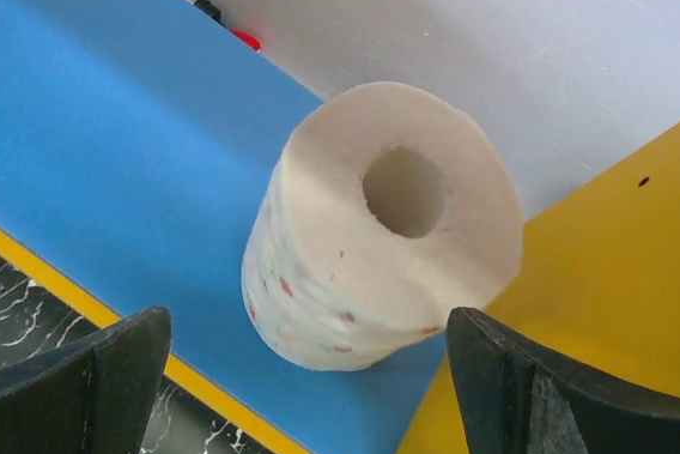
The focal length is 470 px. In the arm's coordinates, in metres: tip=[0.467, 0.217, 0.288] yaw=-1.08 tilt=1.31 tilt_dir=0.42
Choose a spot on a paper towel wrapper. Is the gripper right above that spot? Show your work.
Paper towel wrapper: at (376, 246)
Spot straight below the gripper: (255, 380)
Error right in the picture ≈ 0.026 m
Error up in the picture ≈ 0.030 m
Picture right, in the arm's axes = (cos(yaw), sin(yaw)) = (cos(-1.08), sin(-1.08)) = (0.471, -0.882)
Picture up, in the arm's axes = (-sin(yaw), cos(yaw)) = (0.882, 0.471)
Move = error right × picture right + error up × picture up = 0.026 × (0.471, -0.882) + 0.030 × (0.882, 0.471) = (0.039, -0.009) m
Target = tip + move = (0.467, 0.217) + (0.039, -0.009) = (0.506, 0.208) m
Distance to move = √(0.039² + (-0.009)²) = 0.040 m
Lined up (within 0.02 m)? 0.040 ≥ 0.02, so no
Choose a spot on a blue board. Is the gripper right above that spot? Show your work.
Blue board: at (121, 128)
Spot straight below the gripper: (255, 380)
Error right in the picture ≈ -0.091 m
Error up in the picture ≈ 0.145 m
Picture right, in the arm's axes = (cos(yaw), sin(yaw)) = (cos(-1.08), sin(-1.08)) = (0.471, -0.882)
Picture up, in the arm's axes = (-sin(yaw), cos(yaw)) = (0.882, 0.471)
Move = error right × picture right + error up × picture up = -0.091 × (0.471, -0.882) + 0.145 × (0.882, 0.471) = (0.085, 0.149) m
Target = tip + move = (0.467, 0.217) + (0.085, 0.149) = (0.552, 0.366) m
Distance to move = √(0.085² + 0.149²) = 0.172 m
Lined up (within 0.02 m)? 0.172 ≥ 0.02, so no
